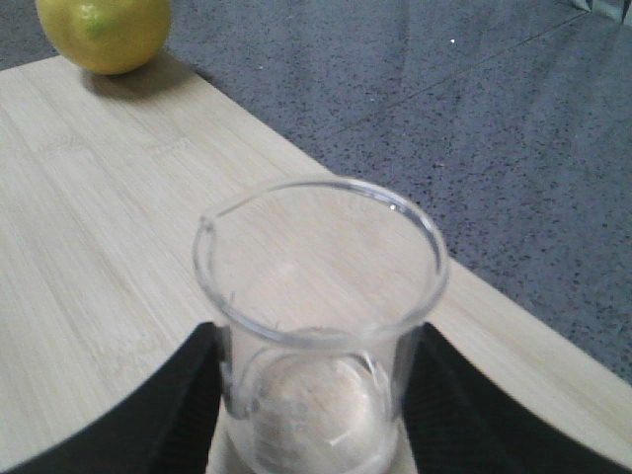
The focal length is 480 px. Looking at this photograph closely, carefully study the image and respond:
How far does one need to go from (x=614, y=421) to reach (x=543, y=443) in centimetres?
7.9

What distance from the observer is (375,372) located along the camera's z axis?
116 mm

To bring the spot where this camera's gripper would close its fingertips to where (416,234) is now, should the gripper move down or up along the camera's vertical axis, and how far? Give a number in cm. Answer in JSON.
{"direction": "up", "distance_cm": 2.9}

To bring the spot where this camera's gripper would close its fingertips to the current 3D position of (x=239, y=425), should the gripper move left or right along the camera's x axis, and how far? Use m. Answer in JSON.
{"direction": "left", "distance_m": 0.020}

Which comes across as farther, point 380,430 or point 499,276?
point 499,276

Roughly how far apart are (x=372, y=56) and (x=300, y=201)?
0.242 meters

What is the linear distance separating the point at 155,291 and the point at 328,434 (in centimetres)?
8.1

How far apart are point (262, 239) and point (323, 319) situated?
30mm

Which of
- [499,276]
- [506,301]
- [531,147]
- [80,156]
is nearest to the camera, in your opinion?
[506,301]

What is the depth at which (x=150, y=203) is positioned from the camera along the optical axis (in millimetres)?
195

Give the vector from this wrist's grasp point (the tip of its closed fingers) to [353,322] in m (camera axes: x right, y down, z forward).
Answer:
(0.009, -0.004, 0.023)

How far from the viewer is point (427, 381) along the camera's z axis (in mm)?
98

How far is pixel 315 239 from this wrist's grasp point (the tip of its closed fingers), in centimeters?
3.6

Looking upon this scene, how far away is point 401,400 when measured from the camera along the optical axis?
112 mm

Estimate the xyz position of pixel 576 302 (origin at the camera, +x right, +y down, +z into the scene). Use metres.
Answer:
(0.096, 0.029, 0.182)

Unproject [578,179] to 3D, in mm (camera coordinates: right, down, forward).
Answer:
(127, -23, 240)

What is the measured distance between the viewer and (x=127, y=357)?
0.146m

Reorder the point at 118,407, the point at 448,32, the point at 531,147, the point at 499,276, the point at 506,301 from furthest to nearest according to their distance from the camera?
the point at 448,32, the point at 531,147, the point at 499,276, the point at 506,301, the point at 118,407

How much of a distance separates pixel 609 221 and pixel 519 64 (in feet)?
0.531

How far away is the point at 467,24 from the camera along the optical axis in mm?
391

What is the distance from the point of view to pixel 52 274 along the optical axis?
0.169 m

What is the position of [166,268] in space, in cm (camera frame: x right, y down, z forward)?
(-5.4, 1.5, 17.1)

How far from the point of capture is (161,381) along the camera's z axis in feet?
0.283

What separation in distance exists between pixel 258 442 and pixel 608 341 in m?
0.128

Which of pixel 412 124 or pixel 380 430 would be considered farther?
pixel 412 124

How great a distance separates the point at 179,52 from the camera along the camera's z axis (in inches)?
13.64

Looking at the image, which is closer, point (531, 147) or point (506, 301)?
point (506, 301)
